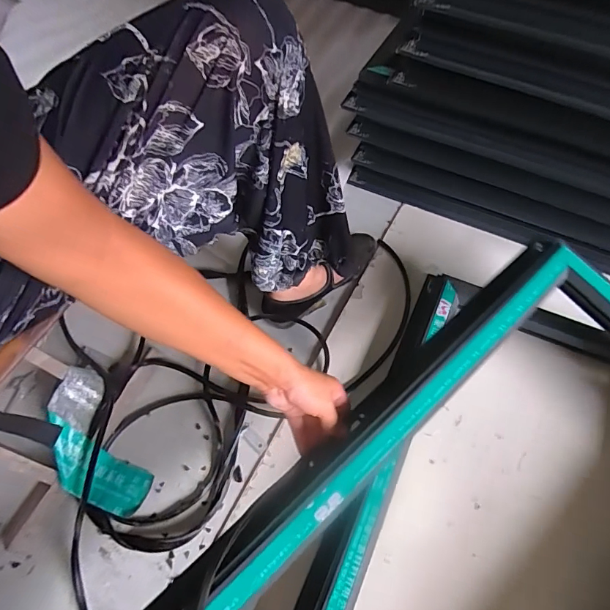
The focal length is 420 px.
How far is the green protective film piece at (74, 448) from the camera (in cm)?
62.7
